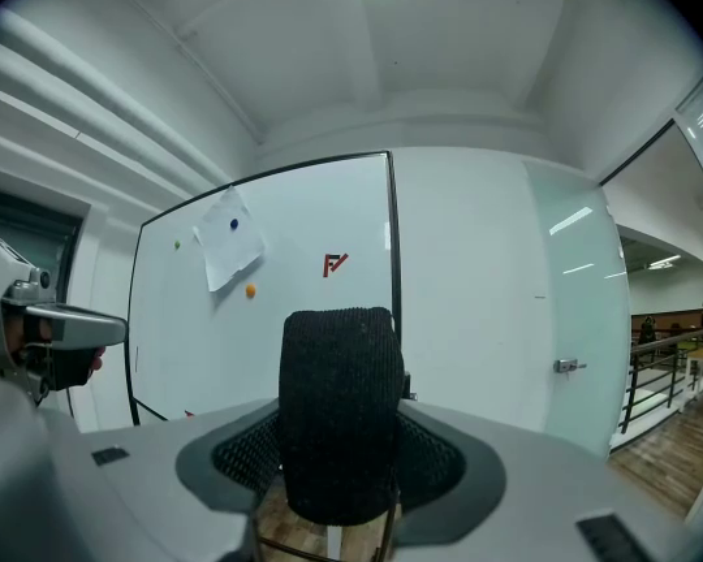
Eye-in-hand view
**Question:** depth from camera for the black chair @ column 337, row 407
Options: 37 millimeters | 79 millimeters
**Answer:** 79 millimeters

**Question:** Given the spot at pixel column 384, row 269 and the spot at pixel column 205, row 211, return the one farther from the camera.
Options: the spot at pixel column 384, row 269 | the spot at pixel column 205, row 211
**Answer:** the spot at pixel column 205, row 211

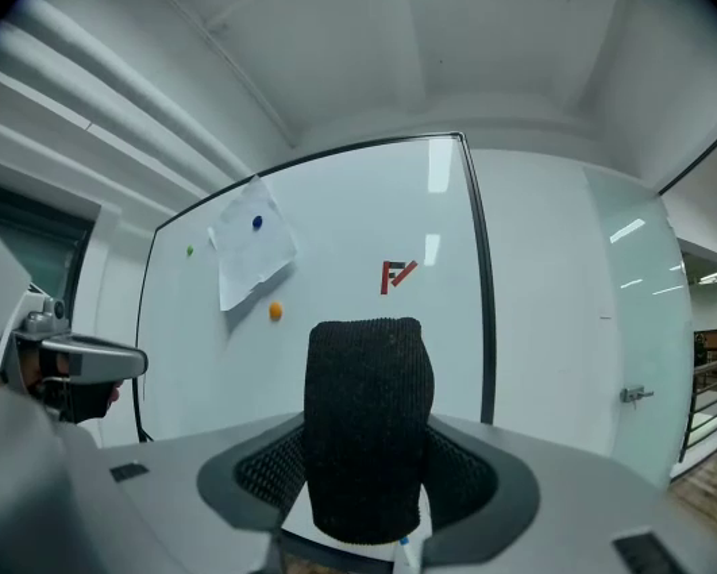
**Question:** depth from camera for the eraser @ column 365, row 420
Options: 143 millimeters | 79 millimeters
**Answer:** 79 millimeters

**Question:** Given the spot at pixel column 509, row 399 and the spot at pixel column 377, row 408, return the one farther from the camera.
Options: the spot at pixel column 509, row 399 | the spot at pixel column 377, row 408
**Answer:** the spot at pixel column 509, row 399

